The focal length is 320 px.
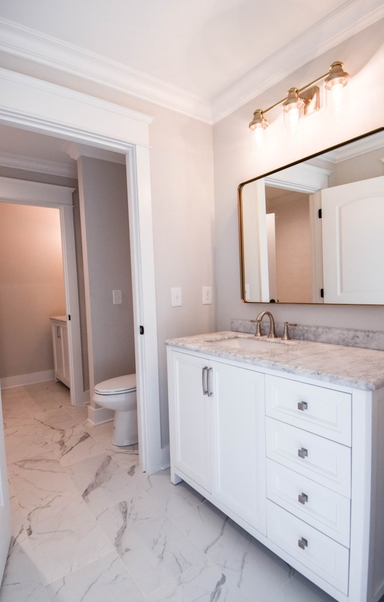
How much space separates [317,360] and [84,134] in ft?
5.40

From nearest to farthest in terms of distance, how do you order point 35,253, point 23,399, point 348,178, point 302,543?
point 302,543
point 348,178
point 23,399
point 35,253

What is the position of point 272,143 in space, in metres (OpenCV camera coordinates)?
(0.47, -0.92, 1.89)

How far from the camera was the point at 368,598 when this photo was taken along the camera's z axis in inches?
40.3

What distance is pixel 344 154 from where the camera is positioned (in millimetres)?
1536

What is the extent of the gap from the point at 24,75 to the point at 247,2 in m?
1.09

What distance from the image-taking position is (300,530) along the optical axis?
1.17 metres

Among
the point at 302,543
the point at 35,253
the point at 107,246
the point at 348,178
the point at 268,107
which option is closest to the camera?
the point at 302,543

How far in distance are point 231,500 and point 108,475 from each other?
2.99ft

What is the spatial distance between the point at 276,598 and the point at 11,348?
3822 mm

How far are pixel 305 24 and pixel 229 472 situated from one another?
2.18 m

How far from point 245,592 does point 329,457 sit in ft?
2.12

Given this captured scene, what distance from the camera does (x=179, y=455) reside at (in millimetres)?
1845

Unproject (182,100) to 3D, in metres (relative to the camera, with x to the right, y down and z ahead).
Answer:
(-0.06, -1.31, 2.12)

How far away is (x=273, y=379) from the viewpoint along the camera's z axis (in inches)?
49.3

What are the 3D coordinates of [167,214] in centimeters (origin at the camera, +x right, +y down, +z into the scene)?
(-16, -56, 209)

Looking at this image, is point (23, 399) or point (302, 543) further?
point (23, 399)

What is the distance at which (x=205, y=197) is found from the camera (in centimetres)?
230

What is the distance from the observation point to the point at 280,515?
1.25 meters

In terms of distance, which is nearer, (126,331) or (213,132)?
(213,132)

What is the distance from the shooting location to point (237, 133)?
213 centimetres

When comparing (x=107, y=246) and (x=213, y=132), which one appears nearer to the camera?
(x=213, y=132)

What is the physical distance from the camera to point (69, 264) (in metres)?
3.19
